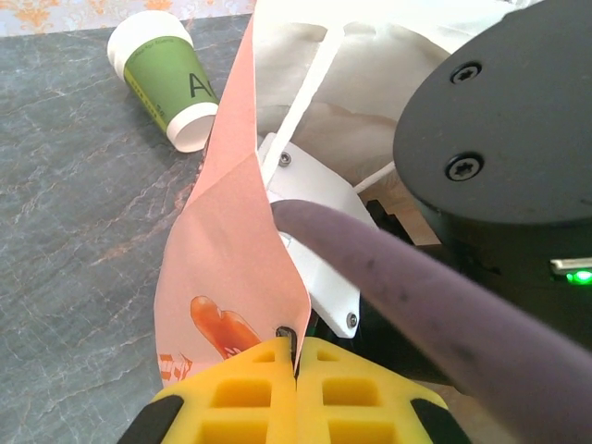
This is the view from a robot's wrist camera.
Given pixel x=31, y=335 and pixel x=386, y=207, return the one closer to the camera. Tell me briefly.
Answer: Pixel x=386, y=207 is nearer the lens.
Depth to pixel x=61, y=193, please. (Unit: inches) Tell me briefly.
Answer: I'd estimate 13.8 inches.
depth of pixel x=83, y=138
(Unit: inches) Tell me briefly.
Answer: Approximately 15.1 inches.
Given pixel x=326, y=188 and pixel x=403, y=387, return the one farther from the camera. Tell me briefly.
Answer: Probably pixel x=326, y=188.
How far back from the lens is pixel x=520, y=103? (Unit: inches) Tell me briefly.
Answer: 2.6 inches from the camera.
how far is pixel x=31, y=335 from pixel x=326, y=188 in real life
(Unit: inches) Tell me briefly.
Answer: Approximately 11.3 inches.
